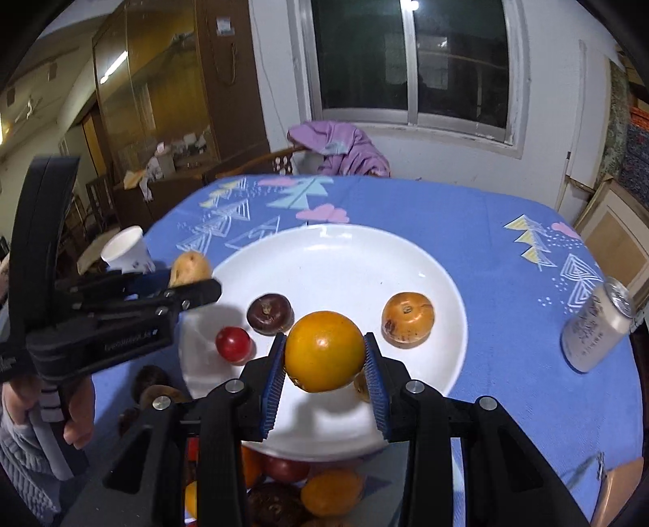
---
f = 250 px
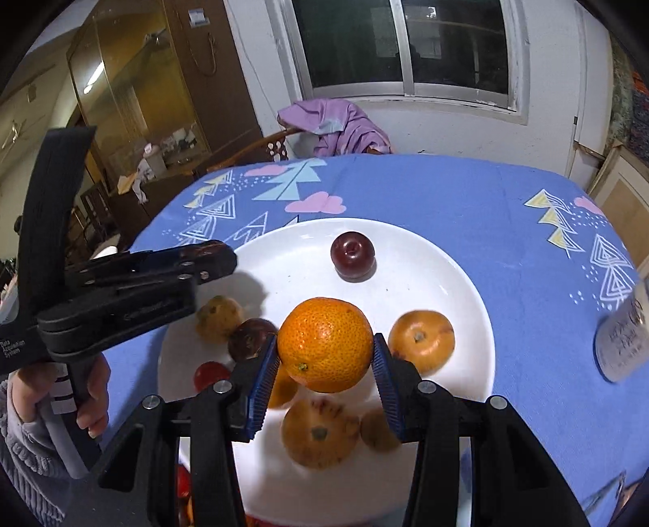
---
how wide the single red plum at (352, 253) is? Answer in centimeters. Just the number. 3.6
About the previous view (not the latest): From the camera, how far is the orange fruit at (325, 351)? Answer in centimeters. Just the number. 9.9
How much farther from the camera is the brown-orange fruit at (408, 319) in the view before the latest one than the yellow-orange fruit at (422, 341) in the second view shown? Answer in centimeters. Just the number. 4.7
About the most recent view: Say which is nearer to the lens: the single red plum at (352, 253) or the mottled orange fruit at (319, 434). mottled orange fruit
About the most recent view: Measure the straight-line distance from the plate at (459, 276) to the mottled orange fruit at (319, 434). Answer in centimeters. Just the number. 14.8
